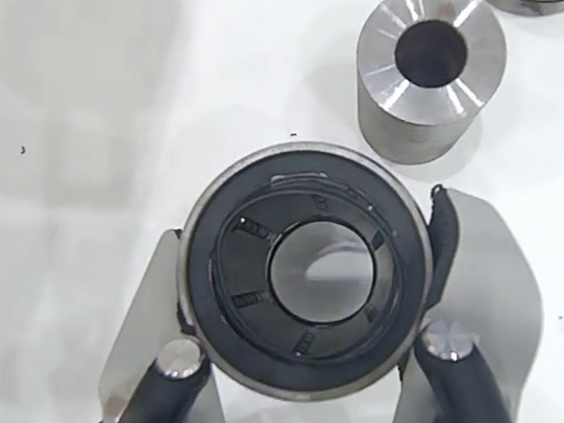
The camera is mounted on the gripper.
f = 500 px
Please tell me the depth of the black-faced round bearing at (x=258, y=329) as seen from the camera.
In camera coordinates, the black-faced round bearing at (x=258, y=329) has a depth of 4 inches.
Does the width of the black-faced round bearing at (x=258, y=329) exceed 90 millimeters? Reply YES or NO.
NO.
